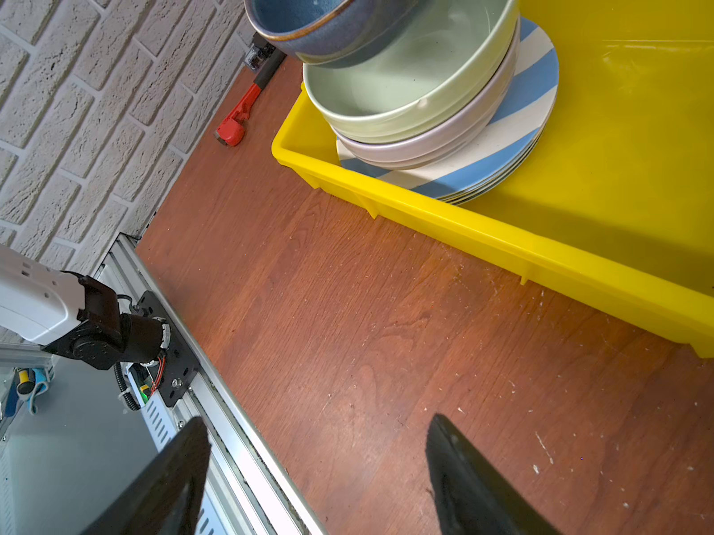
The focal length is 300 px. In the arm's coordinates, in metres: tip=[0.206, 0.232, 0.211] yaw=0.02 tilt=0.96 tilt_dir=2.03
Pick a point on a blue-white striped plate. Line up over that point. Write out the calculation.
Blue-white striped plate: pixel (527, 88)
Going straight down, the gripper lands at: (436, 401)
Error right in the image ~ 0.115 m
Error up in the image ~ 0.229 m
Image right, in the arm's axes = (cos(yaw), sin(yaw)) = (cos(0.02), sin(0.02)) = (1.000, 0.020)
Image up, in the arm's axes = (-sin(yaw), cos(yaw)) = (-0.020, 1.000)
Move = error right * image right + error up * image up = 0.115 * (1.000, 0.020) + 0.229 * (-0.020, 1.000) = (0.110, 0.231) m
Target = tip + move = (0.206, 0.232) + (0.110, 0.231) = (0.316, 0.463) m
Distance to move = sqrt(0.110**2 + 0.231**2) = 0.256 m
Lined up already (within 0.02 m)? 0.256 >= 0.02, so no
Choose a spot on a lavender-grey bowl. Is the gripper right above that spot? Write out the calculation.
Lavender-grey bowl: pixel (425, 138)
Going straight down, the gripper lands at: (436, 401)
Error right in the image ~ 0.035 m (as if seen from straight overhead; perspective puts the point's pixel left of the landing spot)
Error up in the image ~ 0.170 m
Image right, in the arm's axes = (cos(yaw), sin(yaw)) = (cos(0.02), sin(0.02)) = (1.000, 0.020)
Image up, in the arm's axes = (-sin(yaw), cos(yaw)) = (-0.020, 1.000)
Move = error right * image right + error up * image up = 0.035 * (1.000, 0.020) + 0.170 * (-0.020, 1.000) = (0.032, 0.171) m
Target = tip + move = (0.206, 0.232) + (0.032, 0.171) = (0.238, 0.403) m
Distance to move = sqrt(0.032**2 + 0.171**2) = 0.174 m
Lined up (within 0.02 m)? 0.174 >= 0.02, so no
